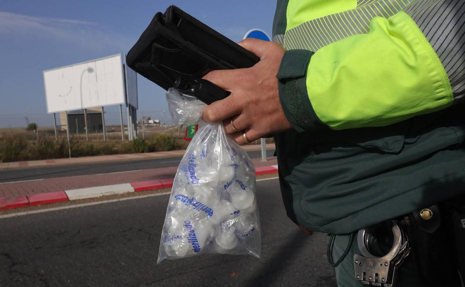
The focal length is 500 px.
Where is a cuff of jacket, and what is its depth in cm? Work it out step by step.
Location: (296, 90)
Opposite edges: (290, 50), (303, 131)
Size in the image = √((303 - 290)² + (131 - 50)²) = 82 px
Physical size ≈ 8.4 cm
Distance = focal length · physical size / size in the image = 500 · 8.4 / 82 = 51.2 cm
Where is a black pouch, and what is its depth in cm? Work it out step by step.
Location: (183, 50)
Opposite edges: (132, 47), (259, 58)
Size in the image = √((259 - 132)² + (58 - 47)²) = 127 px
Physical size ≈ 14.5 cm
Distance = focal length · physical size / size in the image = 500 · 14.5 / 127 = 57.1 cm
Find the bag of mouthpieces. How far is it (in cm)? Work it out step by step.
Location: (208, 191)
Opposite edges: (199, 101), (217, 251)
Size in the image = √((217 - 199)² + (251 - 101)²) = 151 px
Physical size ≈ 18.3 cm
Distance = focal length · physical size / size in the image = 500 · 18.3 / 151 = 60.6 cm
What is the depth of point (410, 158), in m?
0.515
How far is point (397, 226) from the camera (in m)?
0.526
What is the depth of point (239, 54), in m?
0.567
